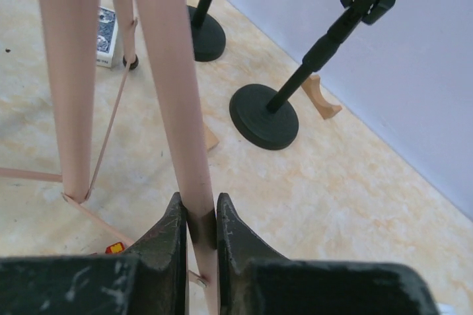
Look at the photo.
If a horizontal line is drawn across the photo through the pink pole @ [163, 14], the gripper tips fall below it.
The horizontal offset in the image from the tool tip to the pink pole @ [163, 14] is 0.9 centimetres left.
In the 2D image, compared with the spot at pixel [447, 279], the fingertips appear higher.
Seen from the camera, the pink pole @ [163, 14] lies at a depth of 7.2 centimetres.
